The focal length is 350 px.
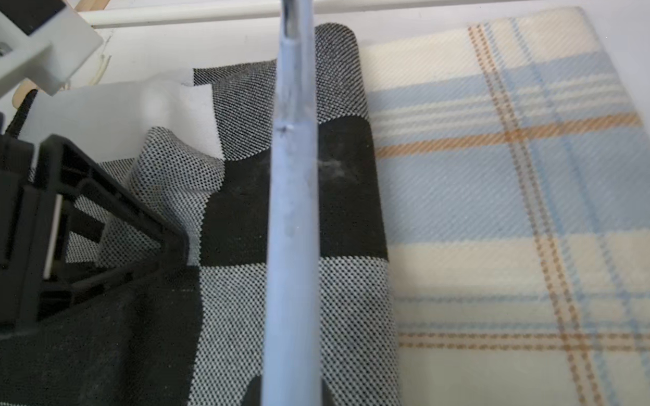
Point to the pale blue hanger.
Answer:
(292, 209)

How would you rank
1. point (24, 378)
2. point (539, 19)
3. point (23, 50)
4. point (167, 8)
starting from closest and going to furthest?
1. point (23, 50)
2. point (24, 378)
3. point (539, 19)
4. point (167, 8)

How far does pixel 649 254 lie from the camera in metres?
0.176

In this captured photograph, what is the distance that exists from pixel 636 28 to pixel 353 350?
25.4 centimetres

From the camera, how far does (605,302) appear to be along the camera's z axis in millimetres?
169

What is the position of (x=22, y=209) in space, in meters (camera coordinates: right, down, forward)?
(-0.114, 0.002, 0.118)

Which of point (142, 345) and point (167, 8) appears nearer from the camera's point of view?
point (142, 345)

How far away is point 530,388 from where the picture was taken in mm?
161

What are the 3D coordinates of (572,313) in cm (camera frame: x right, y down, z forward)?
(10.6, 4.4, 16.9)

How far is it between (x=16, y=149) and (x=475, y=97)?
0.242 metres

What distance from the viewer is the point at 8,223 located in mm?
115

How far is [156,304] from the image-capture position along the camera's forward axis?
7.06 inches

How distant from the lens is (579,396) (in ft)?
0.517

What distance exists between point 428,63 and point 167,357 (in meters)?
0.236

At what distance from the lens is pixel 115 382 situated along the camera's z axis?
164 millimetres

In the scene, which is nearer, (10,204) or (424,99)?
(10,204)

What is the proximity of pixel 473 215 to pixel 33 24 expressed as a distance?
23.5 cm

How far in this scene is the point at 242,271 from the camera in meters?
0.180
